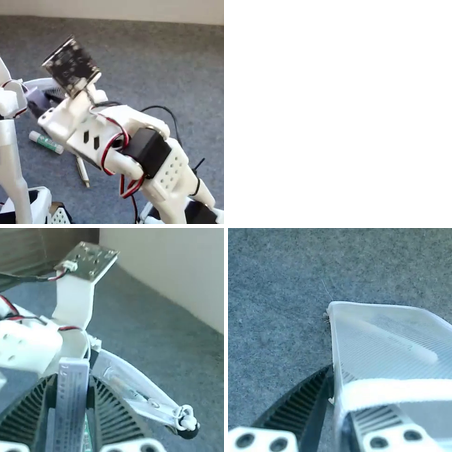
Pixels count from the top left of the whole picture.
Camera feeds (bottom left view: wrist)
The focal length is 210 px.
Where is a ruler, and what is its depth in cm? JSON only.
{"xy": [68, 424], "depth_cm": 11.6}
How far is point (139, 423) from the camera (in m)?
0.09
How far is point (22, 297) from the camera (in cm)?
60.2
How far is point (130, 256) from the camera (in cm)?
63.8
